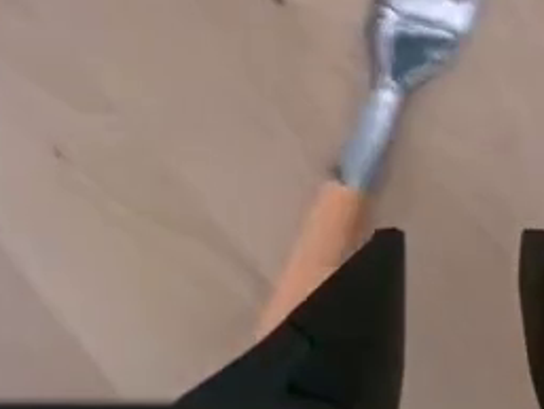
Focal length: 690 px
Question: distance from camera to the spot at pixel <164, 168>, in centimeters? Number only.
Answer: 17.7

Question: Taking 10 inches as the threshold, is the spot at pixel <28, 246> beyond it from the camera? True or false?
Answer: False.

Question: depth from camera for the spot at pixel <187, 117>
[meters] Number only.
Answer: 0.175

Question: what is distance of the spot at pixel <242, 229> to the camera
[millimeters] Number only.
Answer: 171

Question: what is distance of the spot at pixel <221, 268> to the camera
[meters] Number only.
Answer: 0.172

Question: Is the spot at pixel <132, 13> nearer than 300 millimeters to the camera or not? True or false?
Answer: True.

